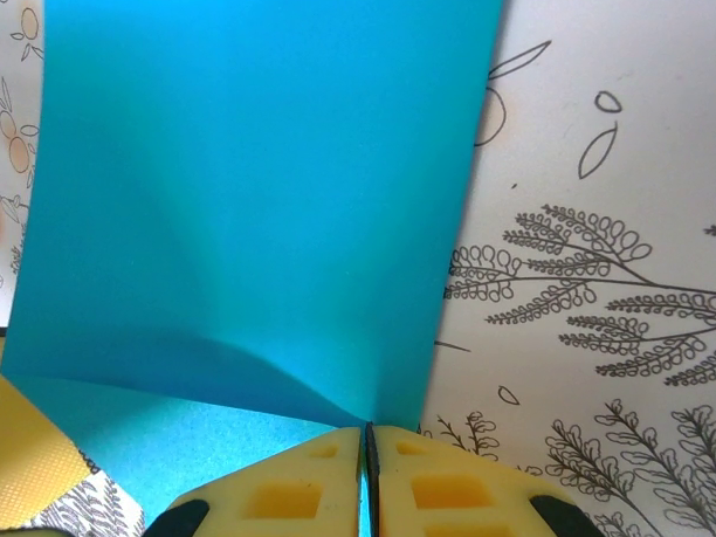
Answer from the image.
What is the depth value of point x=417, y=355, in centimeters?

8.8 centimeters

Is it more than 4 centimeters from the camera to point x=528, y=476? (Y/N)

Y

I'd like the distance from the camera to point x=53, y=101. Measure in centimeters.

11.3 centimeters

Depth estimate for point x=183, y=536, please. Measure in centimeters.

5.5 centimeters

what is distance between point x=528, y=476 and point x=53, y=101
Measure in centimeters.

13.3 centimeters

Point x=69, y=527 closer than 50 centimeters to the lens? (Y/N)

Y

